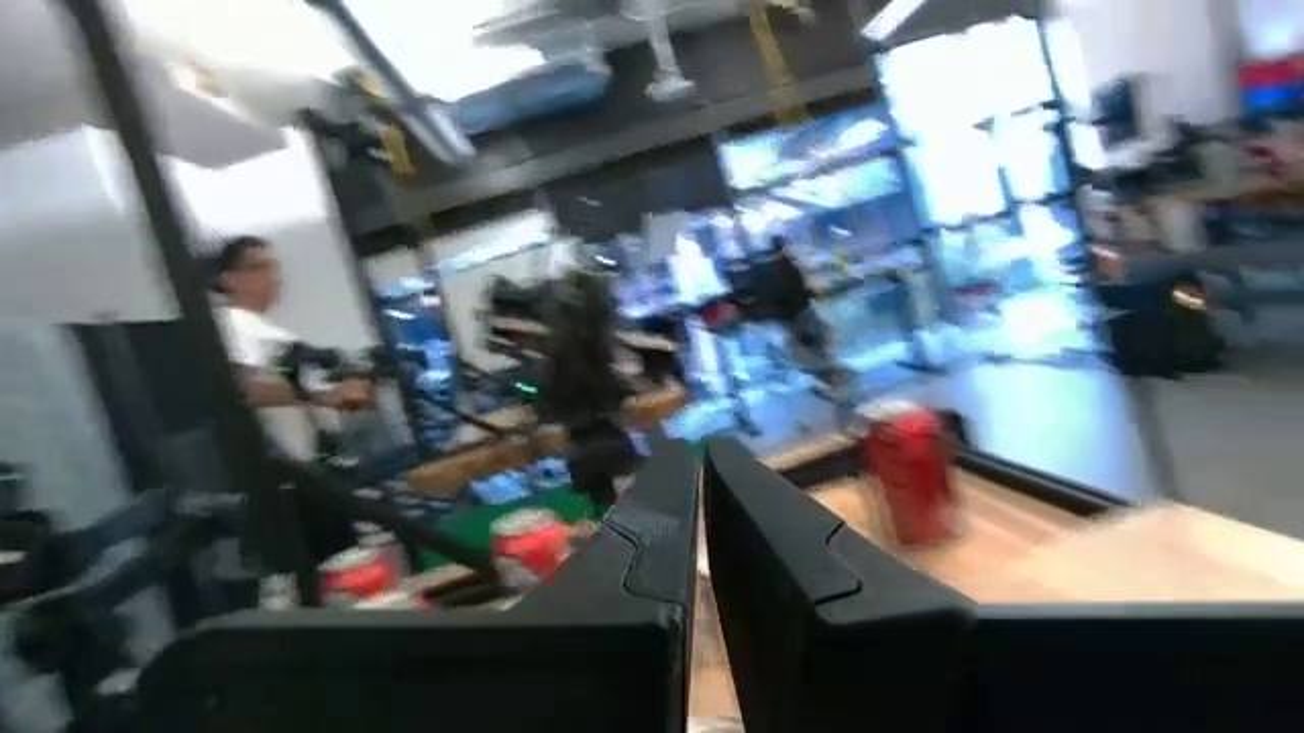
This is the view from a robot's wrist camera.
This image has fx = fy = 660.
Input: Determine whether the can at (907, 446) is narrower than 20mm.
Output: Nope
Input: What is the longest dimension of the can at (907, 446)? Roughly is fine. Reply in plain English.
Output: Measured along its longest side, the can at (907, 446) is about 121mm.
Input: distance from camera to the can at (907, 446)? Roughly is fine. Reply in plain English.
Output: The z-distance from the camera to the can at (907, 446) is 544mm.
